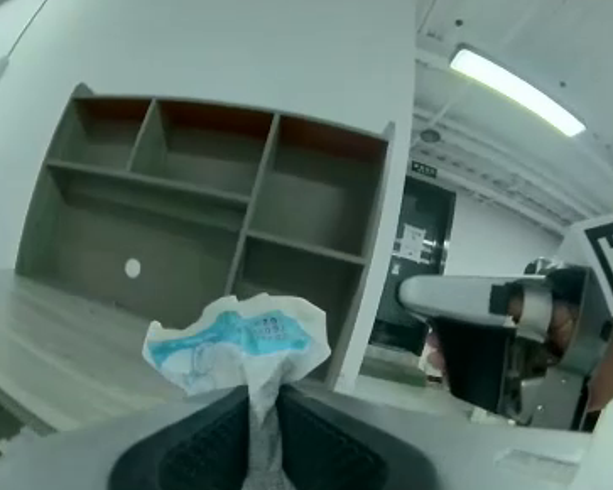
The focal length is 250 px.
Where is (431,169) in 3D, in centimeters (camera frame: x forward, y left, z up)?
(284.3, -144.0, 86.1)

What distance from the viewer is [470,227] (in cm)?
357.2

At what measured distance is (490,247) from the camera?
11.725ft

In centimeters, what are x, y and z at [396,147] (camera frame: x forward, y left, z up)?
(69.6, -25.2, 26.9)

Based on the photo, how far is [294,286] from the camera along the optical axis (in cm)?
61.6

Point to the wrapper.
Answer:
(237, 338)

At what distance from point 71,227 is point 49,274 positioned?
0.536ft

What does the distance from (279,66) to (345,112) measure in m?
0.246

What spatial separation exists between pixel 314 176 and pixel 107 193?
0.580 meters

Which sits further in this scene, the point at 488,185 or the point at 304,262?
the point at 488,185

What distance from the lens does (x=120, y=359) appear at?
32.5 centimetres

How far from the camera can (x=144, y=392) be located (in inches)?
10.67

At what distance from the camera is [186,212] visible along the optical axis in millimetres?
598

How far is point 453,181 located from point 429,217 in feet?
1.901

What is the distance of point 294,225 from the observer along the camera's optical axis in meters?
0.631

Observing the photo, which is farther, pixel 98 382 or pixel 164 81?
pixel 164 81

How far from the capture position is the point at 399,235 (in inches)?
137.77
